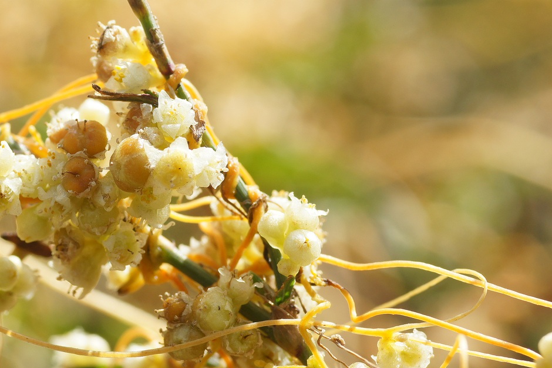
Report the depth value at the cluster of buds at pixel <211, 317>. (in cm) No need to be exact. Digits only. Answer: 6
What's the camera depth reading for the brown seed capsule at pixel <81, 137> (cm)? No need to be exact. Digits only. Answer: 6
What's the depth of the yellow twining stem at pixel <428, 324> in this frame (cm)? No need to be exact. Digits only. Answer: 6
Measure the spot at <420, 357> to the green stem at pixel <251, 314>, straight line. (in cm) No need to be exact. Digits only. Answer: 1
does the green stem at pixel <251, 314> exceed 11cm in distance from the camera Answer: No
